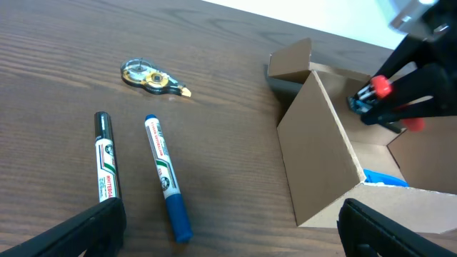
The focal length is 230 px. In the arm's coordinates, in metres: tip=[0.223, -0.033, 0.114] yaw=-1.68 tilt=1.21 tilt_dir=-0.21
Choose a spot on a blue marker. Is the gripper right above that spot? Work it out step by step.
Blue marker: at (168, 182)
Spot straight below the gripper: below the picture
Offset right in the picture: about -0.028 m
Offset up in the picture: about 0.067 m
Picture right, in the arm's axes = (cos(yaw), sin(yaw)) = (cos(-1.68), sin(-1.68)) = (-0.109, -0.994)
Picture up, in the arm's axes = (-sin(yaw), cos(yaw)) = (0.994, -0.109)
Move = offset right * picture right + offset up * picture up = -0.028 * (-0.109, -0.994) + 0.067 * (0.994, -0.109) = (0.070, 0.021) m
New position = tip + move = (0.223, -0.033) + (0.070, 0.021) = (0.293, -0.012) m
Length of the move = sqrt(0.070^2 + 0.021^2) = 0.073 m
Lined up (within 0.02 m)? 0.073 >= 0.02, so no
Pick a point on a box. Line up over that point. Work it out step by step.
Box: at (333, 146)
Spot straight below the gripper: below the picture
Offset right in the picture: about 0.105 m
Offset up in the picture: about 0.086 m
Picture right, in the arm's axes = (cos(yaw), sin(yaw)) = (cos(-1.68), sin(-1.68)) = (-0.109, -0.994)
Picture up, in the arm's axes = (-sin(yaw), cos(yaw)) = (0.994, -0.109)
Move = offset right * picture right + offset up * picture up = 0.105 * (-0.109, -0.994) + 0.086 * (0.994, -0.109) = (0.074, -0.114) m
New position = tip + move = (0.223, -0.033) + (0.074, -0.114) = (0.297, -0.147) m
Length of the move = sqrt(0.074^2 + (-0.114)^2) = 0.136 m
Already lined up (within 0.02 m)? 0.136 >= 0.02, so no
